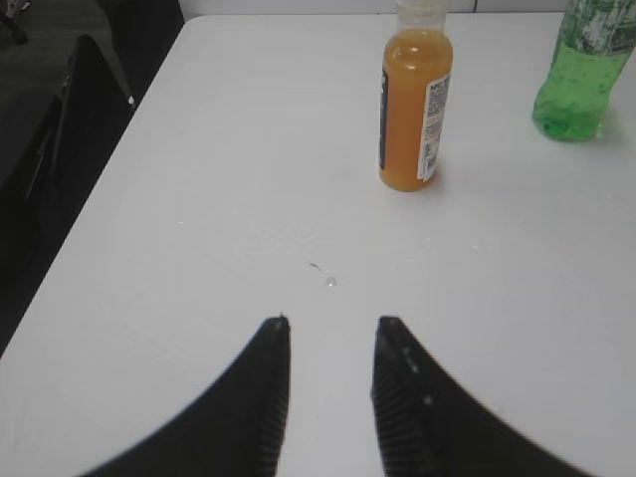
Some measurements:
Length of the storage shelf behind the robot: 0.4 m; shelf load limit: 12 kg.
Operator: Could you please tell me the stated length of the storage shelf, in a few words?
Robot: 0.4 m
Operator: Depth to the orange juice bottle @ [414, 108], please. [cm] Use a full sentence.
Robot: From the lens, the orange juice bottle @ [414, 108] is about 36.6 centimeters away.
Operator: what is distance of the green bottle @ [583, 68] to the camera
[cm] Use a full sentence.
Robot: The scene depth at the green bottle @ [583, 68] is 40.7 centimeters.
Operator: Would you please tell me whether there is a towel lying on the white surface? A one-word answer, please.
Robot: No
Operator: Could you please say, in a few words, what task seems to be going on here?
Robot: Approaching bottles, likely to grasp one
Operator: Give me the range from the camera to the point at [13, 416]. [cm] Use a full sentence.
Robot: From the lens, the point at [13, 416] is about 35.5 centimeters away.
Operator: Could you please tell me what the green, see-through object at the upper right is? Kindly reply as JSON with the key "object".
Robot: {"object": "bottle"}
Operator: Given 38 centimeters, is the point at [309, 148] nearer the camera than that?
Robot: Nope.
